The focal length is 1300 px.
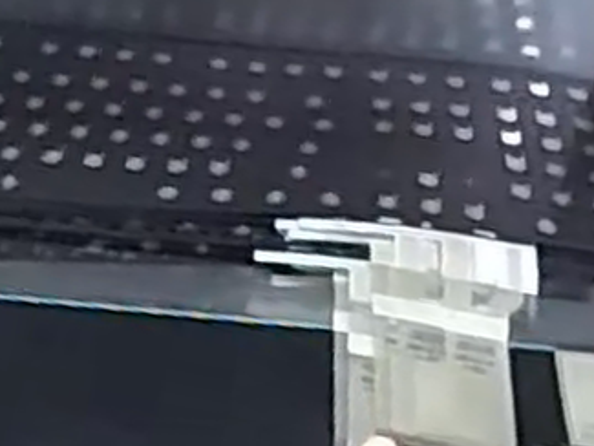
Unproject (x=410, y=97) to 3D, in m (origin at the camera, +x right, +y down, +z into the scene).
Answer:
(0.056, -0.062, 0.643)

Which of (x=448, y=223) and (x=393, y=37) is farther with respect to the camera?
(x=393, y=37)

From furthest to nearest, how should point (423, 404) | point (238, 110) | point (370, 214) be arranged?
1. point (238, 110)
2. point (370, 214)
3. point (423, 404)

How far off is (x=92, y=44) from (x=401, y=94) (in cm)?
15.9

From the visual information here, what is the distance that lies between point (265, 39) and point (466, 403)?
0.261m

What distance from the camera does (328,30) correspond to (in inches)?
26.95

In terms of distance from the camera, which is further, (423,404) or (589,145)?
(589,145)

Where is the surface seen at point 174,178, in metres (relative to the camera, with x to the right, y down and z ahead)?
(-0.055, -0.020, 0.585)

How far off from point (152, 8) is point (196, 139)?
0.114 meters

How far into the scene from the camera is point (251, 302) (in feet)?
1.886

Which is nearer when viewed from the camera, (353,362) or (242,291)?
(353,362)

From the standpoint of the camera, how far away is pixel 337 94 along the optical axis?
644 mm

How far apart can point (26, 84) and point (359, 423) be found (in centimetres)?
24.5

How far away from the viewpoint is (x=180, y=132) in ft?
2.002

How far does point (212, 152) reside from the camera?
60.1cm

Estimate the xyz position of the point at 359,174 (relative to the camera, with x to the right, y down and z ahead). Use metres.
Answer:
(0.028, -0.022, 0.590)

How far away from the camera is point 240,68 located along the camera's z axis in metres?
0.656

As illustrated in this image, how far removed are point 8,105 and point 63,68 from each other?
3.8 cm

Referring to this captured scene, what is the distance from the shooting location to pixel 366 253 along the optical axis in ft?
1.835

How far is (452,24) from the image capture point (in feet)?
2.239

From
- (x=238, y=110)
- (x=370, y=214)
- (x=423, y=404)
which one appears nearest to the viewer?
(x=423, y=404)

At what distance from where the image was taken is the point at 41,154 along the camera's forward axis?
58.9 centimetres

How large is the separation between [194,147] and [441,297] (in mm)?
138
